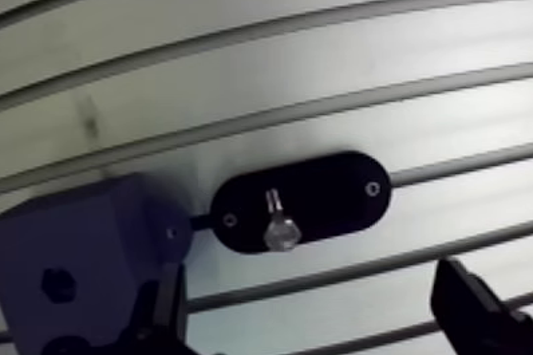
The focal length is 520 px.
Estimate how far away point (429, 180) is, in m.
0.290
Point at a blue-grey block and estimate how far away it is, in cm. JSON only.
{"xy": [83, 243], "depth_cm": 23.2}
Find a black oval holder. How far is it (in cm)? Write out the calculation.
Pixel: (332, 188)
Endpoints: (208, 223), (390, 183)
Size in pixels = sqrt((390 - 208)^2 + (223 - 183)^2) = 186 px
Real size ≈ 10.5 cm
Distance from the camera = focal length * real size / size in pixels = 520 * 10.5 / 186 = 29.4 cm
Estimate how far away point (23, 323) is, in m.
0.245
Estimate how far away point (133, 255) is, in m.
0.245
